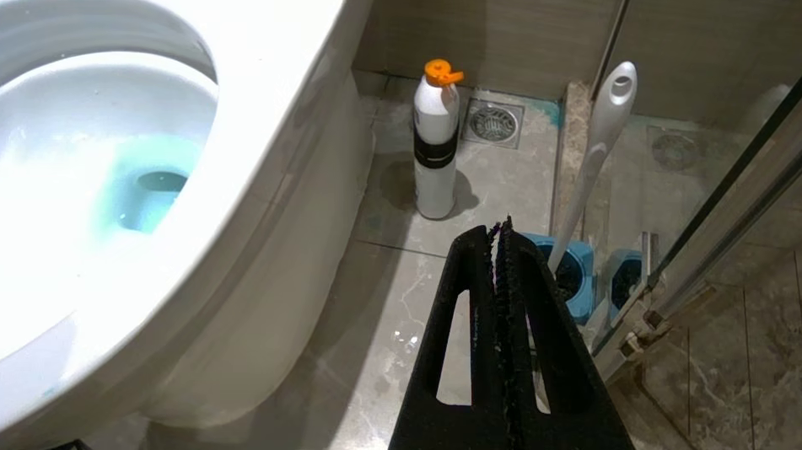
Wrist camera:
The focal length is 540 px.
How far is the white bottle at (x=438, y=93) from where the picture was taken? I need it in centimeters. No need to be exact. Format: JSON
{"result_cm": 66}
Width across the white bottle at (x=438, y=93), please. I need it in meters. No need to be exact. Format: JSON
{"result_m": 0.06}
